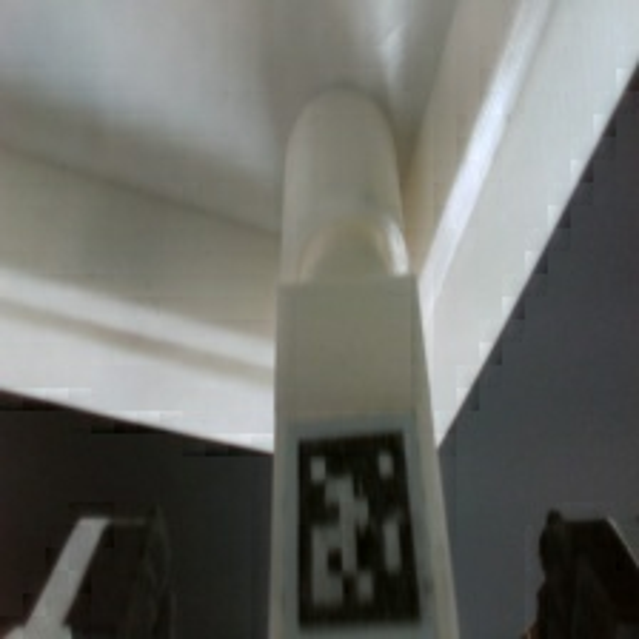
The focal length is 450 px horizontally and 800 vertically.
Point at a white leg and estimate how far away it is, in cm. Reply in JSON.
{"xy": [349, 315], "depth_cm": 9.6}
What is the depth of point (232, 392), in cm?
13.3
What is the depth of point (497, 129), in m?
0.10
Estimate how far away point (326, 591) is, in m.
0.08
